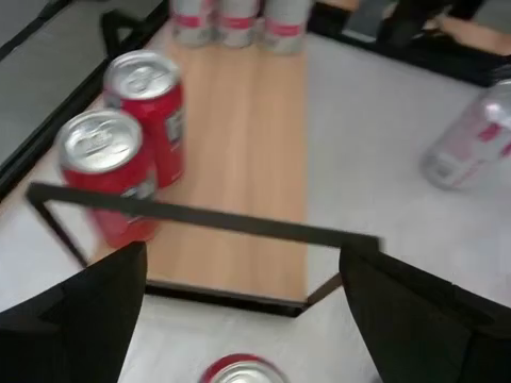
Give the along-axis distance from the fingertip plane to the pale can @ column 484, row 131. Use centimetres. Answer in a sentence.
Counting only the direction the gripper points, the pale can @ column 484, row 131 is ahead of the jaw tips by 25.4 cm.

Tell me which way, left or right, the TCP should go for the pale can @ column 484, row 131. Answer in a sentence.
To reach the pale can @ column 484, row 131, the hand has to go right.

